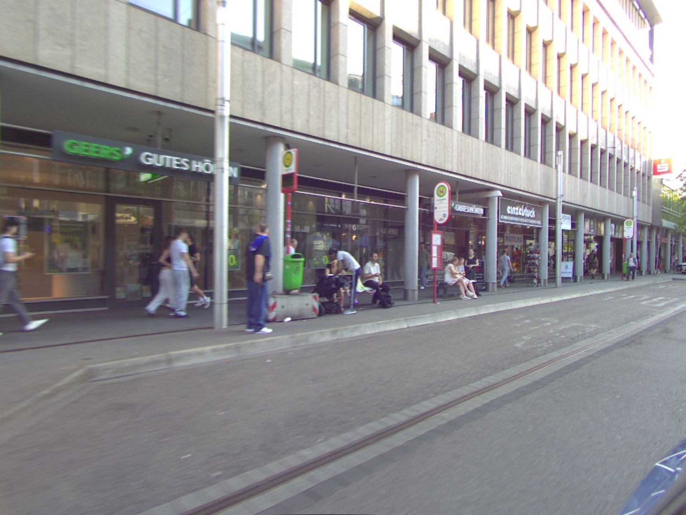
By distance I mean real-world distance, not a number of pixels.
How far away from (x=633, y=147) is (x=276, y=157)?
1157 inches

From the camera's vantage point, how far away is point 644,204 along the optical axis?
31.4 meters

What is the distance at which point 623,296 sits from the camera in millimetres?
15822

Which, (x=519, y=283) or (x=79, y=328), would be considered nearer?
(x=79, y=328)

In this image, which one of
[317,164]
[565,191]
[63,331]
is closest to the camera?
[63,331]

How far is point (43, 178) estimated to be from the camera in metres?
8.90

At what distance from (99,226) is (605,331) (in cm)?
1124

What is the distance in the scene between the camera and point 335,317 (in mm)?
8893

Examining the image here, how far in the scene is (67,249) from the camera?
9430mm

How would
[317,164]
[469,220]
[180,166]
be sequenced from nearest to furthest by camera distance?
[180,166] < [317,164] < [469,220]

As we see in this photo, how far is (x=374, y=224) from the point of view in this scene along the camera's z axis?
19914 mm

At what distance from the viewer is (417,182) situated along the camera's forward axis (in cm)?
1564

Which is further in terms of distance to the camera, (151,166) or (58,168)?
(58,168)

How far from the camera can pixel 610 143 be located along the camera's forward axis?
25603 millimetres

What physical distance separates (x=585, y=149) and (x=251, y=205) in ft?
64.5

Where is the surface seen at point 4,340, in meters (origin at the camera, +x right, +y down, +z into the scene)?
(-5.06, 1.18, 6.18)

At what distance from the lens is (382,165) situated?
498 inches

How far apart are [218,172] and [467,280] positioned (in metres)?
8.98

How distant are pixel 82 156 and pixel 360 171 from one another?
27.4ft

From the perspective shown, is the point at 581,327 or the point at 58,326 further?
the point at 581,327

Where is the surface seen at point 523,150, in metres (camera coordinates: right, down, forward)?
(7.24, -4.13, 17.36)

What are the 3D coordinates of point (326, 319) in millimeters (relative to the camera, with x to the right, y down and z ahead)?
(-349, 1206, 8648)

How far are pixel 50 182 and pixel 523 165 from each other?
1611 centimetres
